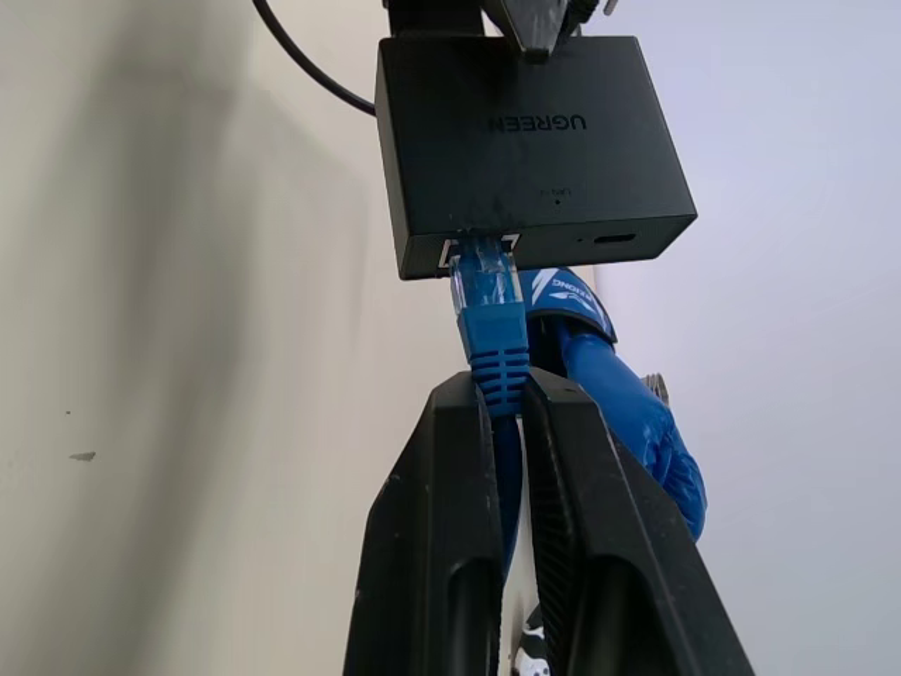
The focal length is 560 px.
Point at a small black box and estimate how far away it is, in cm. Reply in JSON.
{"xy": [549, 155], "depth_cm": 10.9}
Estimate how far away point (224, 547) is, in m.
0.177
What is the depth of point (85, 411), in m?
0.148
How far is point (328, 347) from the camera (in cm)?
24.9
